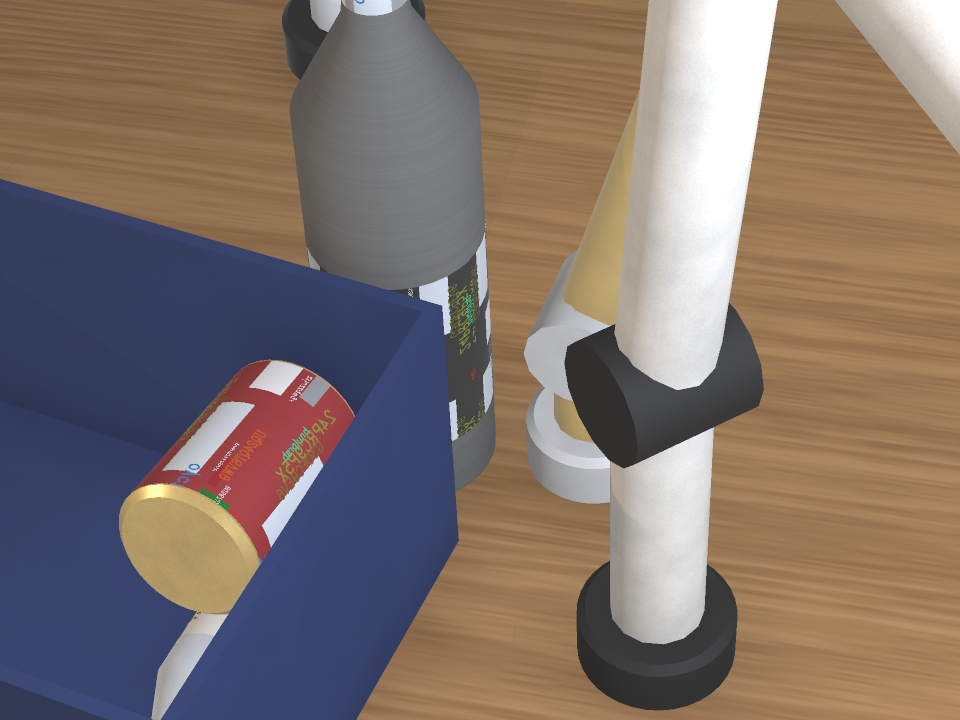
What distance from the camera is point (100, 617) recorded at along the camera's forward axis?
3.808 ft

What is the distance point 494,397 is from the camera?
125.9cm

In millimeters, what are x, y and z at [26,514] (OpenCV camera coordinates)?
(-237, 81, 1210)

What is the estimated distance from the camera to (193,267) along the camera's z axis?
1.114 m

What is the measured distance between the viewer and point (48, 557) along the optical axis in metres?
1.189

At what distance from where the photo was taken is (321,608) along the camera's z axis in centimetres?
102.8

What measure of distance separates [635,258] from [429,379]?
189mm

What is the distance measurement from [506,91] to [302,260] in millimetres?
189

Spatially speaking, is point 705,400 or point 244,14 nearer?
point 705,400

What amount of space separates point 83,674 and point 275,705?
6.56 inches

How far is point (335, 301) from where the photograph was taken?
3.566 feet

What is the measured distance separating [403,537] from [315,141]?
19.6cm

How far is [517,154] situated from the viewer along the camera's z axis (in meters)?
1.397

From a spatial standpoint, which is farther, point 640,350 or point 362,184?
point 362,184

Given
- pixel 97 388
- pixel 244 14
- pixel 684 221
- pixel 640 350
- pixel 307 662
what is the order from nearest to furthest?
pixel 684 221
pixel 640 350
pixel 307 662
pixel 97 388
pixel 244 14

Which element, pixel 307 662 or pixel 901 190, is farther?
pixel 901 190

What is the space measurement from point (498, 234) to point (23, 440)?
300 millimetres

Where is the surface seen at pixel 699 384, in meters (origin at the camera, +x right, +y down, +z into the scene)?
(0.092, 0.010, 0.970)

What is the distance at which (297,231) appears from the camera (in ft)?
4.453

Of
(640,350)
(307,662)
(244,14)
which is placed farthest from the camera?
(244,14)

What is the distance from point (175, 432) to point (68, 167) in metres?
0.259

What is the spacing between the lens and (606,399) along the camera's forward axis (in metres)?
0.978

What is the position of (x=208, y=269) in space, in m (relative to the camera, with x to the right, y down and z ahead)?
(-0.130, -0.043, 1.111)
